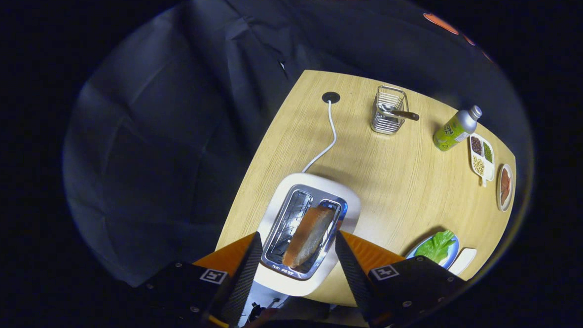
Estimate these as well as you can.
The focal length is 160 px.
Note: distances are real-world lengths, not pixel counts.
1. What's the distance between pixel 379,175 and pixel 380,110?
6.9 inches
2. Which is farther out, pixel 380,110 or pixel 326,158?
Pixel 326,158
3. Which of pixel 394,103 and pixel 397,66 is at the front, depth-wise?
Pixel 394,103
